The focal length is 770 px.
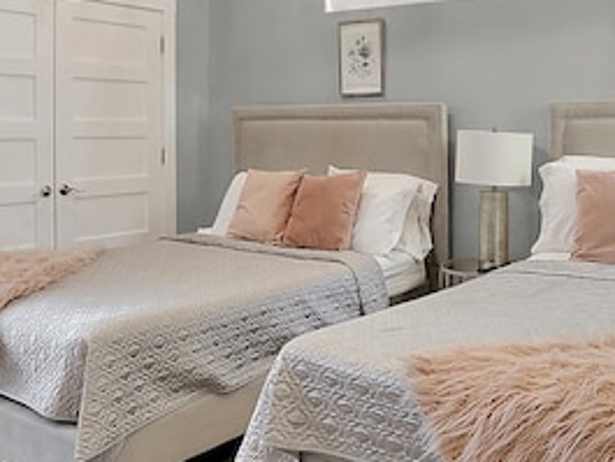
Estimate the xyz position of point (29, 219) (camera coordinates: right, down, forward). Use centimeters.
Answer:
(-147, -8, 450)

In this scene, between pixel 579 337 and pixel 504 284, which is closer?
pixel 579 337

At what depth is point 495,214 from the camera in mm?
3612

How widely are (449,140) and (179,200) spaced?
200 cm

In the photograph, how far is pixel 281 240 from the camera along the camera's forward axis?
12.6 ft

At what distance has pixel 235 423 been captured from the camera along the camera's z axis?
3.01 meters

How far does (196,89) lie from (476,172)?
7.73 feet

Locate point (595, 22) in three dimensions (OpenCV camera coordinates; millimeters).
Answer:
(1373, -997, 3465)

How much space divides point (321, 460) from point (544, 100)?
2.31 meters

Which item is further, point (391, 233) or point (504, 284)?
point (391, 233)

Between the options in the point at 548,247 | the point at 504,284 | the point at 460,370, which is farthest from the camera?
the point at 548,247

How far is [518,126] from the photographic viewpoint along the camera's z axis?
12.4 feet

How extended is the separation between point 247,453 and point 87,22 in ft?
10.7

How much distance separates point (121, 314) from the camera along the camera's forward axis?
2668 millimetres

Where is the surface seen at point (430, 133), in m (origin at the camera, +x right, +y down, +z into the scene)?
(0.66, -0.52, 4.02)

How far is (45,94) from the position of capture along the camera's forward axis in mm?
4488

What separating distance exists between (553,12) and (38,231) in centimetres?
300

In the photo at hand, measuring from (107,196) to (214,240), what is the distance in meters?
1.08

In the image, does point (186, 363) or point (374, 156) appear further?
point (374, 156)

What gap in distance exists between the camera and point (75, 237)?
4704mm

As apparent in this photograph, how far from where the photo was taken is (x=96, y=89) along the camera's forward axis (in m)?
4.71

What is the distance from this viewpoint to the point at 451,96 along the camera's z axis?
402 centimetres

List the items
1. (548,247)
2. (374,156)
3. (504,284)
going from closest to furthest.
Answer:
(504,284)
(548,247)
(374,156)
